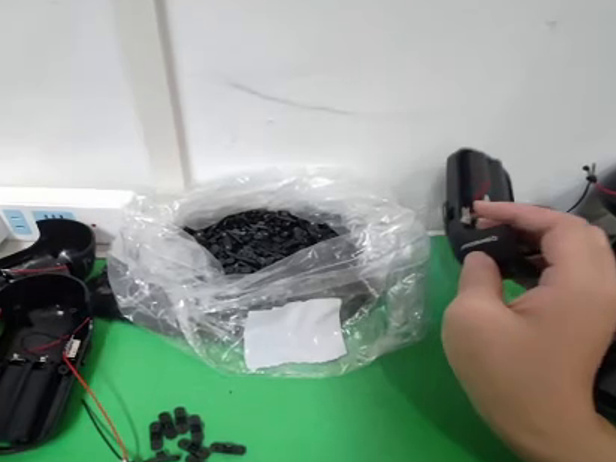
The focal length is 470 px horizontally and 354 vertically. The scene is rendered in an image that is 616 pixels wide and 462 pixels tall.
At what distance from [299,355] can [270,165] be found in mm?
194

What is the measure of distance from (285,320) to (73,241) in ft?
0.609

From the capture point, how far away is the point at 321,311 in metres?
0.317

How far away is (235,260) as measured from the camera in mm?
342

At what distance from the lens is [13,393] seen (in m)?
0.242

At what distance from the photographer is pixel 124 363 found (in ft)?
0.950

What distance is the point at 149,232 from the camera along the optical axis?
0.311 metres

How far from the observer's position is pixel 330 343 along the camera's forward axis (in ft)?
1.040

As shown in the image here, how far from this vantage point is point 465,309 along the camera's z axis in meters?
0.240

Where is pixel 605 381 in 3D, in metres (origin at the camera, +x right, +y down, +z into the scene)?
(0.168, 0.117, 0.298)

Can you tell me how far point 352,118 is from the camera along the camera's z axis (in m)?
0.362

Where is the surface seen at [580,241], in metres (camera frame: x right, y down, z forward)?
(0.124, 0.008, 0.247)

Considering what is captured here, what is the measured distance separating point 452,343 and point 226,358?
13.8cm

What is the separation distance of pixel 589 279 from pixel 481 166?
0.151 meters

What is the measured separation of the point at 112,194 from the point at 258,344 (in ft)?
0.641

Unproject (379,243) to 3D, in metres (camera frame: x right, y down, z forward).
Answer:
(0.047, 0.013, 0.347)

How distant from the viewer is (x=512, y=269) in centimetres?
28.9
